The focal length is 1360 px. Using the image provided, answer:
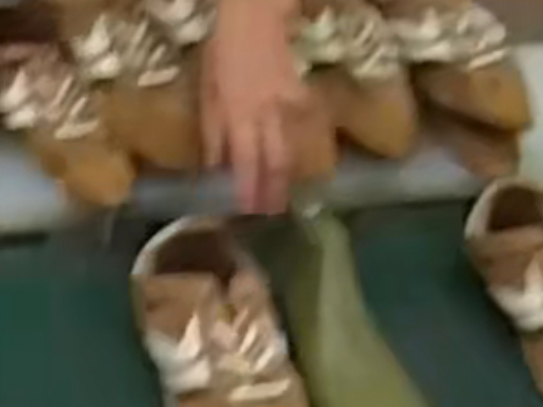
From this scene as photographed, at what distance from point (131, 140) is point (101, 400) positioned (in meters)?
0.243

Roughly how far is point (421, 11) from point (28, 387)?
531mm

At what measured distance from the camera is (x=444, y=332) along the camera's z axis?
3.695 feet

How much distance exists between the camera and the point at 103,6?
1.157 metres

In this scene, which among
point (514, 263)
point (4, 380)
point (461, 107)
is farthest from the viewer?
point (461, 107)

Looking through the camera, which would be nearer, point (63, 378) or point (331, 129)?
point (63, 378)

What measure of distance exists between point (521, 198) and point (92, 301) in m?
0.388

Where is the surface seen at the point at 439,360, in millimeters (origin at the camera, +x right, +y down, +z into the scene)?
(132, 123, 1094)

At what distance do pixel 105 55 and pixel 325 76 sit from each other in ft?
0.635

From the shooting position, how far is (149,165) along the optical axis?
3.713 feet

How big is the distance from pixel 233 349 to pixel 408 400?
126 mm

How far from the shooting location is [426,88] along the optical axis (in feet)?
4.116

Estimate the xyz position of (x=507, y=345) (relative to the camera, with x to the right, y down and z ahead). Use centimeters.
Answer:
(18.4, 11.1, 108.7)

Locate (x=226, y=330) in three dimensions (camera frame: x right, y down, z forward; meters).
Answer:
(-0.031, 0.088, 0.961)

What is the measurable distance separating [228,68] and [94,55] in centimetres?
17.3

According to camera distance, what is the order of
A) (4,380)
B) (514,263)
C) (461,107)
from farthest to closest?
(461,107) > (514,263) > (4,380)

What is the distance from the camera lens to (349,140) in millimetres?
1171

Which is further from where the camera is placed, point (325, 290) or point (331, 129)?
point (331, 129)

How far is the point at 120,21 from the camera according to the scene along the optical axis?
1152mm

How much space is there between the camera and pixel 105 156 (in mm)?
1123

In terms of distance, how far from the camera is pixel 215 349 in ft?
3.149

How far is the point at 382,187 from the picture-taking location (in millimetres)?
1258

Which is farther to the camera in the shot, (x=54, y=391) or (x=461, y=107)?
(x=461, y=107)
